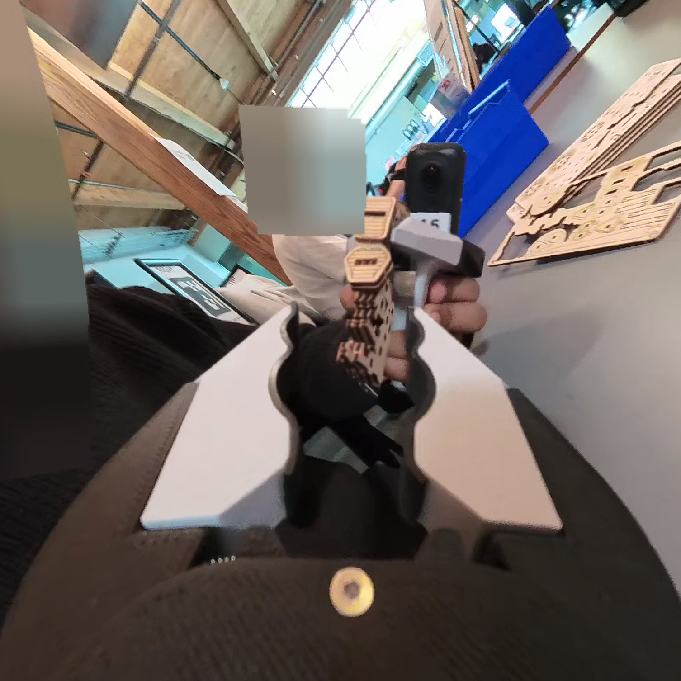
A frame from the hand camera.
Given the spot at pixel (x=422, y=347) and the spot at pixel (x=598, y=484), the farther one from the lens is the spot at pixel (x=422, y=347).
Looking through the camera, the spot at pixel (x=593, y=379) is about 18.7 cm away.
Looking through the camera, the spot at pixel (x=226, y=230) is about 197.6 cm away.
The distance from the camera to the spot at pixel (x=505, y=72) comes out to 82.9 cm.
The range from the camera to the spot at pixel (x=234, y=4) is 374.5 cm.
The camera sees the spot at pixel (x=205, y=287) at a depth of 108.1 cm.
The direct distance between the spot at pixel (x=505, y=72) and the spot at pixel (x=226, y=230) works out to 151.4 cm.
